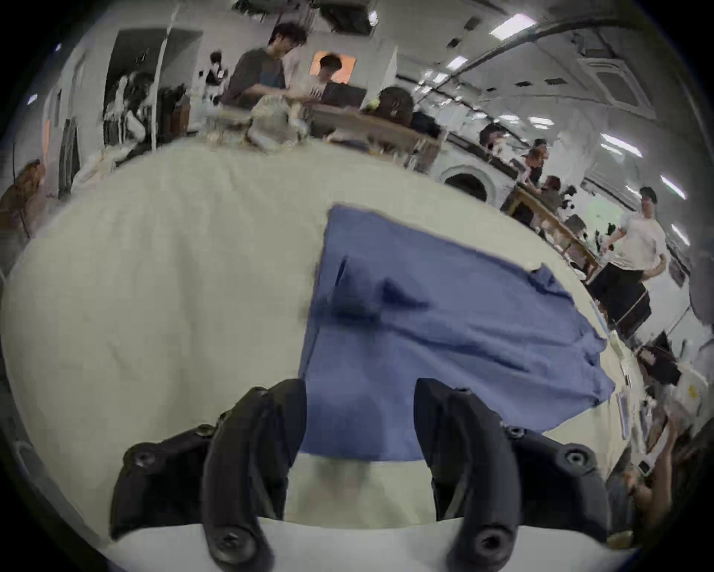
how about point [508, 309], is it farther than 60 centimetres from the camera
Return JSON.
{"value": false}

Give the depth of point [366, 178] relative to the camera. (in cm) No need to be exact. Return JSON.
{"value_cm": 48}

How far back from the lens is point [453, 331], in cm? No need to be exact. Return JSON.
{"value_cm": 20}

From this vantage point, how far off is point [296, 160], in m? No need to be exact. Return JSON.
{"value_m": 0.45}

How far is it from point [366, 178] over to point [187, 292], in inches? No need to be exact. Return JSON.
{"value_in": 18}

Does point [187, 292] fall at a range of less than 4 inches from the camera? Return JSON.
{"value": false}

